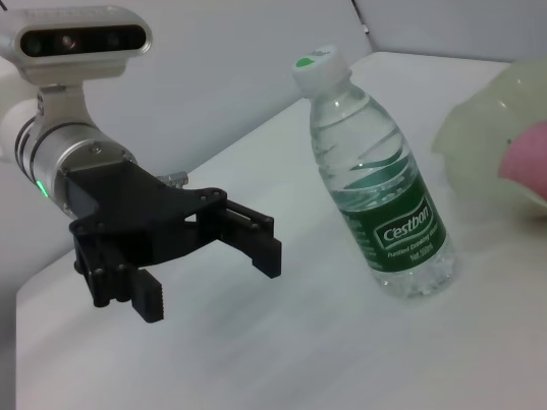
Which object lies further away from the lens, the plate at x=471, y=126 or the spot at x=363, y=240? The plate at x=471, y=126
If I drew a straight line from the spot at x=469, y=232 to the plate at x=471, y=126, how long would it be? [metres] 0.090 metres
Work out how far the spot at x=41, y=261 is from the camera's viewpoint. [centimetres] 82.2 centimetres
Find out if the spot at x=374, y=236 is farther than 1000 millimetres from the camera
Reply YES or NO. NO
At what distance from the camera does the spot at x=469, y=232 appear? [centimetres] 45.5 centimetres
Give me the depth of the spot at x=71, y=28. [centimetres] 33.0 centimetres
